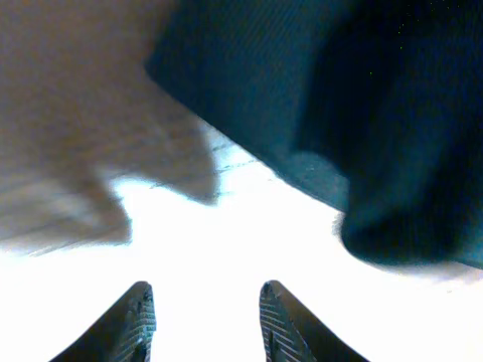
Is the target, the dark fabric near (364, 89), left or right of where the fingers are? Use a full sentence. Compared with the jaws, the dark fabric near (364, 89) is off to the right.
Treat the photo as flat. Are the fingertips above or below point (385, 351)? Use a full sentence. The fingertips appear above point (385, 351) in the photo.
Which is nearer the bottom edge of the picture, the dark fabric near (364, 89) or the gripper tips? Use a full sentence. The gripper tips are closer to the bottom edge than the dark fabric near (364, 89).
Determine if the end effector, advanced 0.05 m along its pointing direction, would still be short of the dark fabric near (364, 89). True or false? false
